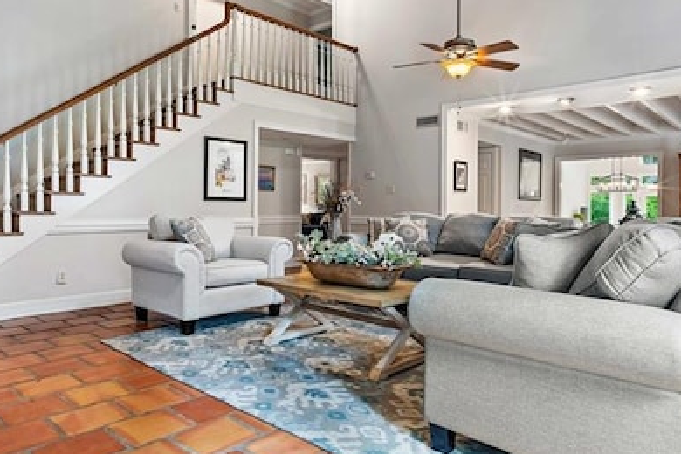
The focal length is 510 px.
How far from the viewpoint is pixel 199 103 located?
5655mm

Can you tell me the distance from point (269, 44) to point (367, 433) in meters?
5.57

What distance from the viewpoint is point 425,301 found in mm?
1908

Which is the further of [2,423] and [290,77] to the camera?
[290,77]

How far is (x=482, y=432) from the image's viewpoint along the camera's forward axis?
1.85 metres

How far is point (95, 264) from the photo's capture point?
16.1 feet

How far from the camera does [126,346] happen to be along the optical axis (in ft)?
11.5

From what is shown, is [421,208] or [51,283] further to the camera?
[421,208]

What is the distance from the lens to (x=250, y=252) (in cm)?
436

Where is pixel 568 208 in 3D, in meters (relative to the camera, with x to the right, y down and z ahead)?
(4.75, -0.40, 10.64)

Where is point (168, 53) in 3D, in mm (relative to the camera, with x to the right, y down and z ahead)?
(-1832, -1861, 5355)

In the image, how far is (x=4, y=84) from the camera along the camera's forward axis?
203 inches

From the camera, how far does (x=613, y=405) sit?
155cm

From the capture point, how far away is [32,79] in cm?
534

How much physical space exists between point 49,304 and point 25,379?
6.32 ft

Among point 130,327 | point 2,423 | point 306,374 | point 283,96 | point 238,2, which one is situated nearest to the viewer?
point 2,423

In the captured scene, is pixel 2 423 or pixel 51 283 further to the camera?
pixel 51 283

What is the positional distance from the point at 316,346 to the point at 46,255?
2751 millimetres

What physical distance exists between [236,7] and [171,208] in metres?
2.55

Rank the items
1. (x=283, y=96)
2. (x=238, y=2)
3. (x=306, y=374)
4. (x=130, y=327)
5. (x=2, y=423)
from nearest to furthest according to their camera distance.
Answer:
(x=2, y=423)
(x=306, y=374)
(x=130, y=327)
(x=283, y=96)
(x=238, y=2)

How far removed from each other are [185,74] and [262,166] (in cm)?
198

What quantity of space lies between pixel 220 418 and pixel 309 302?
1102mm

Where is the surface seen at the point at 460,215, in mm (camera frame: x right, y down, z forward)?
(1223, -127, 5219)
